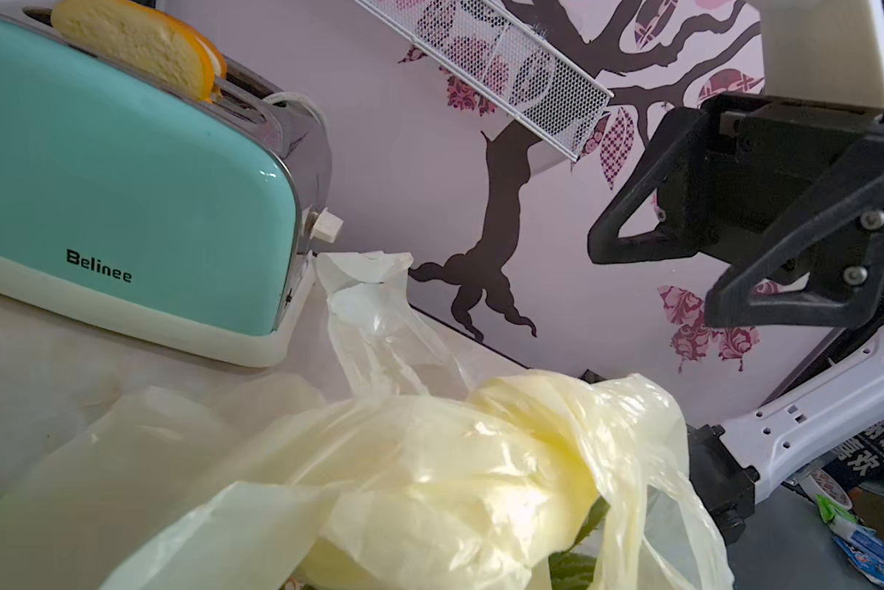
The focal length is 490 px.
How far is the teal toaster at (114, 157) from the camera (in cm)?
35.5
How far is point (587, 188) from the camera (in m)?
0.650
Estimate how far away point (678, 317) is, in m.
0.723
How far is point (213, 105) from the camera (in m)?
0.352
